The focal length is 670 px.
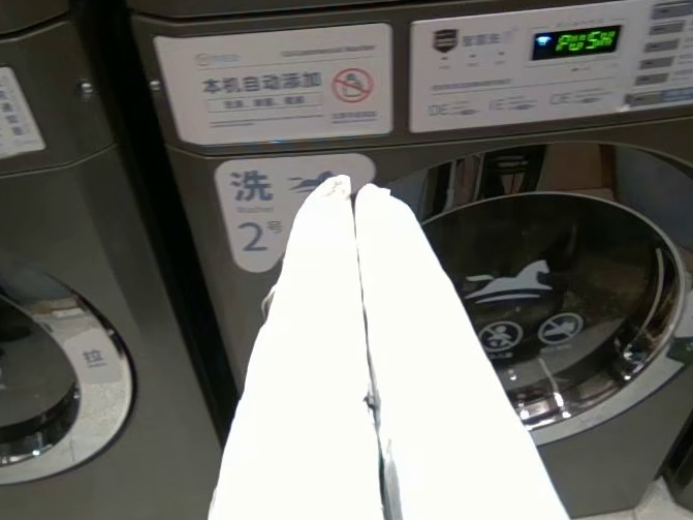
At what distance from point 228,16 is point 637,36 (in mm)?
327

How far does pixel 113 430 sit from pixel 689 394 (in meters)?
0.81

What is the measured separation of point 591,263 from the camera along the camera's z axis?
780 mm

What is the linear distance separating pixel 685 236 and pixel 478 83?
12.95 inches

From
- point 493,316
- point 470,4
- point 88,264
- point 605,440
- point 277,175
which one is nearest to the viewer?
point 470,4

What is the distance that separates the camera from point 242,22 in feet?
1.74

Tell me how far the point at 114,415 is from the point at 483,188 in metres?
0.58

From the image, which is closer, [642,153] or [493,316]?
[642,153]

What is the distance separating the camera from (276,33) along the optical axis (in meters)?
0.54

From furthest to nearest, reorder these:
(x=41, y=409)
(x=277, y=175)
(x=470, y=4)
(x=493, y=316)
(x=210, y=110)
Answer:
(x=41, y=409) → (x=493, y=316) → (x=277, y=175) → (x=210, y=110) → (x=470, y=4)

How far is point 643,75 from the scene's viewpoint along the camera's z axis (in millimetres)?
589

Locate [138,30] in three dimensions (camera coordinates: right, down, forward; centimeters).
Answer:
(-17.3, -19.2, 55.2)

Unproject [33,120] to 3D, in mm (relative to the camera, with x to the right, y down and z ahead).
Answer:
(-279, -125, 585)

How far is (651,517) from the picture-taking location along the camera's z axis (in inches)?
49.04

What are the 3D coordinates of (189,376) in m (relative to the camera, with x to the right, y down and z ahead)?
(-0.211, 0.156, 0.905)

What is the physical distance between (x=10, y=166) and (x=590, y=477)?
0.97 m

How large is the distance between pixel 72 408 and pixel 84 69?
1.675ft

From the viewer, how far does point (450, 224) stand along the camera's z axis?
0.72m

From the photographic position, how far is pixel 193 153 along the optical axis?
2.051 feet

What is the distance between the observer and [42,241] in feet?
2.25

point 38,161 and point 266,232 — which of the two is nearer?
point 38,161

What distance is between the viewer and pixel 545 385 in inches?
37.04

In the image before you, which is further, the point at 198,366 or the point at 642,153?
the point at 198,366
